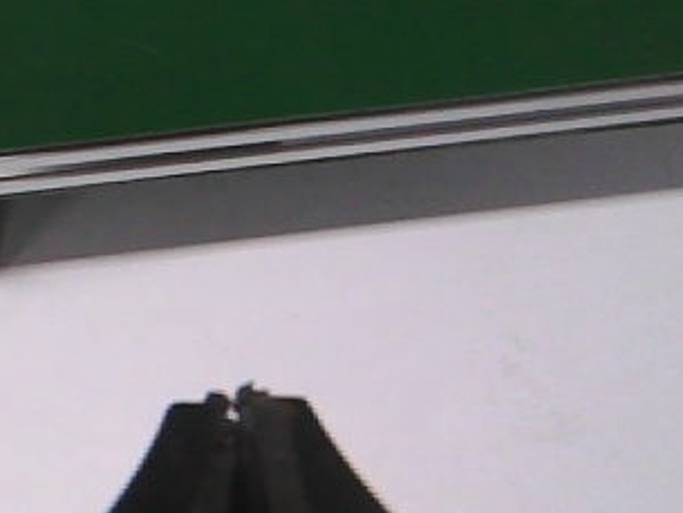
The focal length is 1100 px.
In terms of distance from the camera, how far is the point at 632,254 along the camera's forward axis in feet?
1.270

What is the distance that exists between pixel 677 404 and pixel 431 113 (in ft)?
0.412

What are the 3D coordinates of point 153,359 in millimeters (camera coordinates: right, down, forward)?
(-61, 33, 353)

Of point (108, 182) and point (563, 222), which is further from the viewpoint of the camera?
point (563, 222)

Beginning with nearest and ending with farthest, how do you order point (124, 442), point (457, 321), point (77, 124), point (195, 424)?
point (195, 424)
point (77, 124)
point (124, 442)
point (457, 321)

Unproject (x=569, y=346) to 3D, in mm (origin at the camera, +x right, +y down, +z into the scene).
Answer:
(74, 29, 369)

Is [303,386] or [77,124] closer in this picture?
[77,124]

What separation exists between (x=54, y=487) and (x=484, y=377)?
140 mm

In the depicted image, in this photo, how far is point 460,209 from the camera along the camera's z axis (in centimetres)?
38.9

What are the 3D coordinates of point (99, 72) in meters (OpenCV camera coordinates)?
(-0.071, -0.054, 0.316)

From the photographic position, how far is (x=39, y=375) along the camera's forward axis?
1.135 ft

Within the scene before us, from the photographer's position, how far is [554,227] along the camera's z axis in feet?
1.275

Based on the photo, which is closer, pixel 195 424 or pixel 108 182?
pixel 195 424

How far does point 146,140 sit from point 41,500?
11.5 centimetres

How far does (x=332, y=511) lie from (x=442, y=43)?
254mm

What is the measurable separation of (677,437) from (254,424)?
27.1 centimetres

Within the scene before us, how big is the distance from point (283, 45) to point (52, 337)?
12.1 cm

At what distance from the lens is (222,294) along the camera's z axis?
365mm

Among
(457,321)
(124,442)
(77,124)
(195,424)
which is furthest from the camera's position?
(457,321)

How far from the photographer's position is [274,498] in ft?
0.316

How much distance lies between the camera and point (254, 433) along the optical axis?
0.112m

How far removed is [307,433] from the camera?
110mm

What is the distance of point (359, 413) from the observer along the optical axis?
1.154 ft
